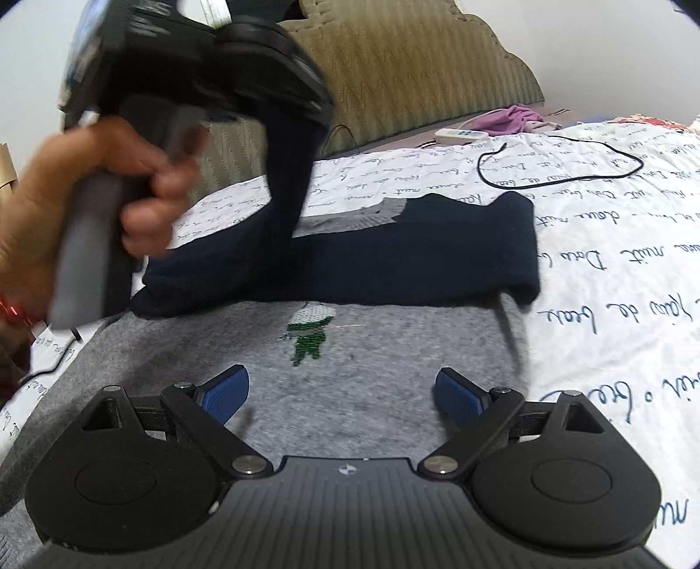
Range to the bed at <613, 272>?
0.177 m.
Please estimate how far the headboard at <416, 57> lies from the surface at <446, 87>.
0.207 m.
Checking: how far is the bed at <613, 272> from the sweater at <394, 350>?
0.172 m.
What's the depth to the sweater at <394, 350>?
0.182 m.
